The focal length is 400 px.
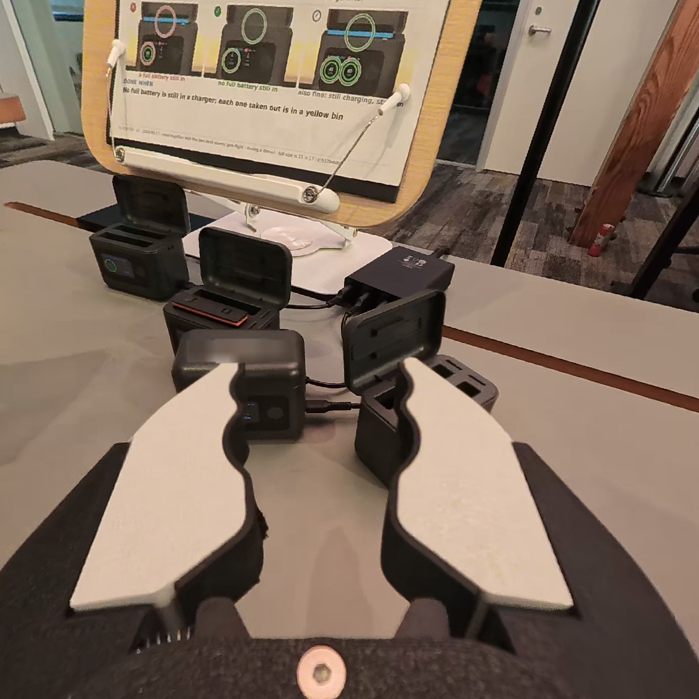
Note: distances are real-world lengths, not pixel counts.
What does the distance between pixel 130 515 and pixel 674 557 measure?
0.273 metres

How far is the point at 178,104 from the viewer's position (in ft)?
1.170

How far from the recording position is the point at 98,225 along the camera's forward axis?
50.7 centimetres

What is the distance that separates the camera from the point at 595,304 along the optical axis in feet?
1.459

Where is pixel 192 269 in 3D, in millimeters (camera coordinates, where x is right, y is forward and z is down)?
(-170, 433, -82)

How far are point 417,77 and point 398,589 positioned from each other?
323 mm

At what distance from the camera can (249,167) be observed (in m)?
0.341

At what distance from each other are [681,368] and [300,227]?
41.2cm

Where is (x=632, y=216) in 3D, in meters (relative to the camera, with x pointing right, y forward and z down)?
(1.896, 3.008, -0.869)

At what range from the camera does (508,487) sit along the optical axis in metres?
0.080

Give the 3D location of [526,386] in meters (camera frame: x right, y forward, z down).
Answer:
(0.136, 0.325, 0.032)

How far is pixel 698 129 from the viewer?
335.4 cm

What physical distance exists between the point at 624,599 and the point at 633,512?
0.224 m

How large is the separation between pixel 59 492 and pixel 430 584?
0.764ft

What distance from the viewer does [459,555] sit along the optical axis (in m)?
0.066

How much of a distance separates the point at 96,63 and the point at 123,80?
36mm

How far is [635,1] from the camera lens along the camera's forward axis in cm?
292.6

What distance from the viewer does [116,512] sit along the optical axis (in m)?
0.069
